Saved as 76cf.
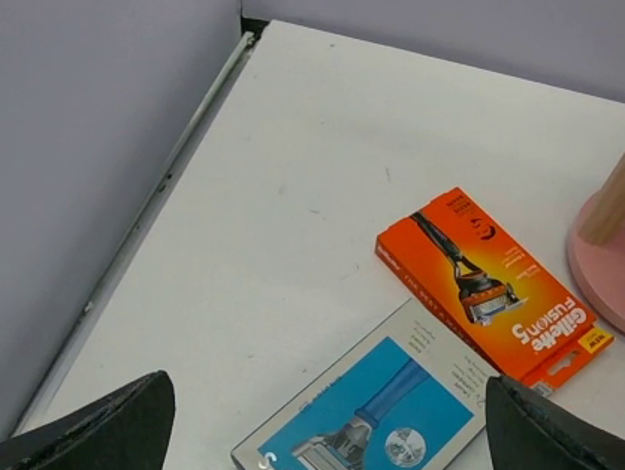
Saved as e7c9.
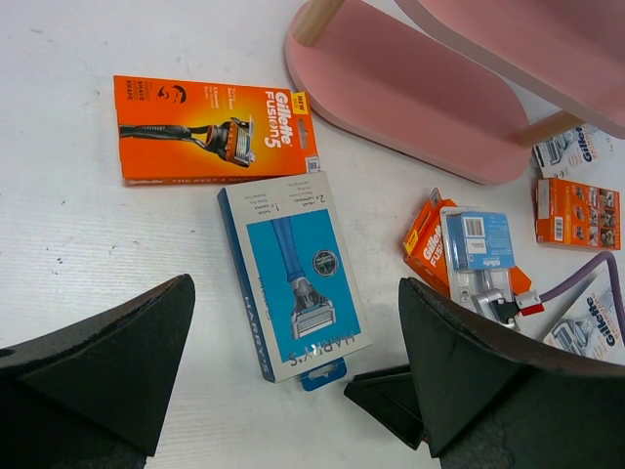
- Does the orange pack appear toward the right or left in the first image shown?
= right
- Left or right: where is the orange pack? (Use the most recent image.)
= right
